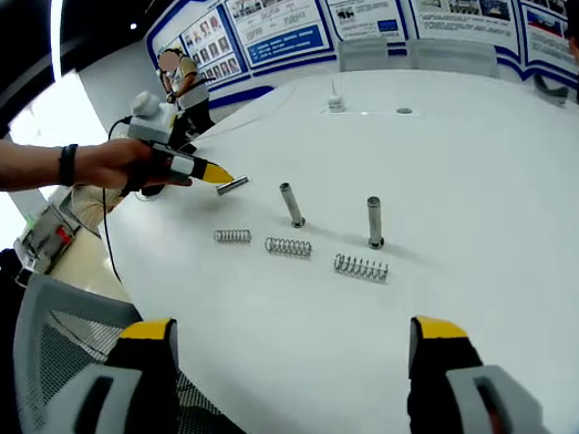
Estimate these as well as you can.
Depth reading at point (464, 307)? Around 14.4 cm.
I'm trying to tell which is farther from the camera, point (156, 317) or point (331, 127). Point (331, 127).
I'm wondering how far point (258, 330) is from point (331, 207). Around 16.9 cm.
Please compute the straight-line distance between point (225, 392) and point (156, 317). Around 14.0 cm.
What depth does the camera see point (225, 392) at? Around 15.5 cm.
